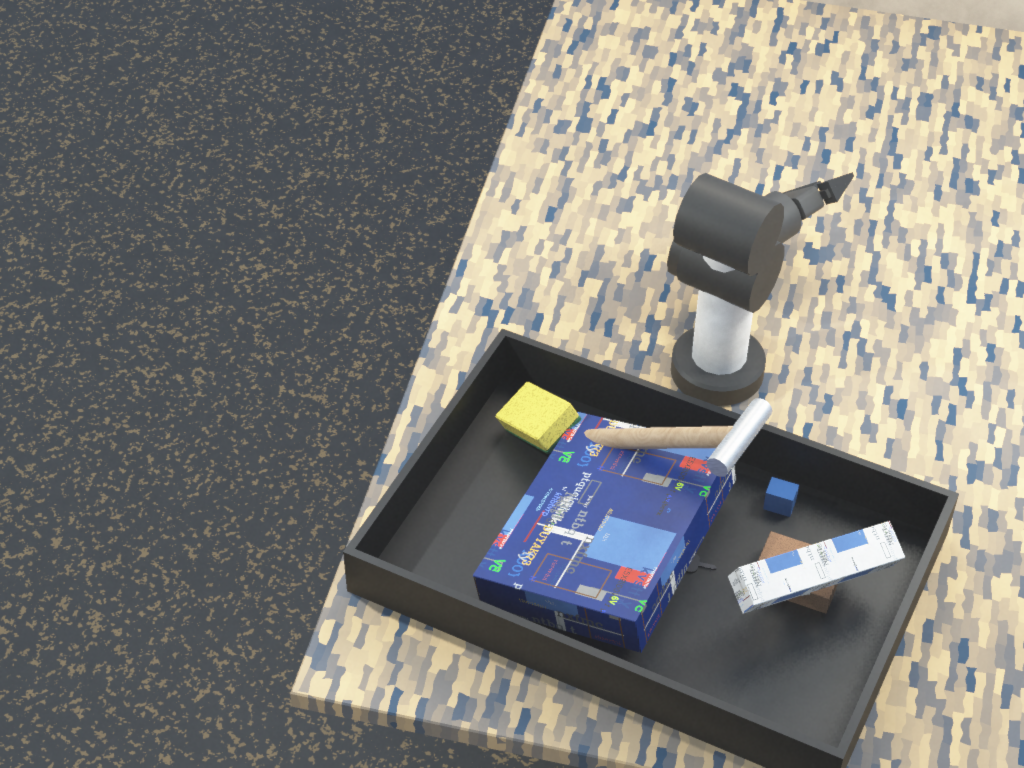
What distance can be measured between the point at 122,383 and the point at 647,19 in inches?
50.70

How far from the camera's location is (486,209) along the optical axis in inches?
102.81

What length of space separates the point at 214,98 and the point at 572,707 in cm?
243.4

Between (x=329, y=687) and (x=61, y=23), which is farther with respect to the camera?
(x=61, y=23)

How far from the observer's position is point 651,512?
213.1 cm

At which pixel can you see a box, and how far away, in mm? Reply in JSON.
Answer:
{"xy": [603, 536], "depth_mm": 2116}

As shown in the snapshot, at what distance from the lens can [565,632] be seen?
6.942 ft

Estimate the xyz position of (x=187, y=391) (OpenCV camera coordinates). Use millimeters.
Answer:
(-621, 14, 3540)

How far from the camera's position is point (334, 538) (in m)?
3.299

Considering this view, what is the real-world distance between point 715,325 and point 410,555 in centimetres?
47.3

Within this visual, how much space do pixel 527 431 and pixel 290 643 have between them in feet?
3.448

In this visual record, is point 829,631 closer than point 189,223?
Yes

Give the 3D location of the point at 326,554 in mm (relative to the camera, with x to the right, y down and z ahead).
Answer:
(-328, 302, 3275)

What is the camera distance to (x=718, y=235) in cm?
214.4

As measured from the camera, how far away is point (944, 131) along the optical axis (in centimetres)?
273.3

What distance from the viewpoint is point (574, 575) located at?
2.079 m

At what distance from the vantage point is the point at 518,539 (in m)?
2.134

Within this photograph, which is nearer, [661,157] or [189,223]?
[661,157]
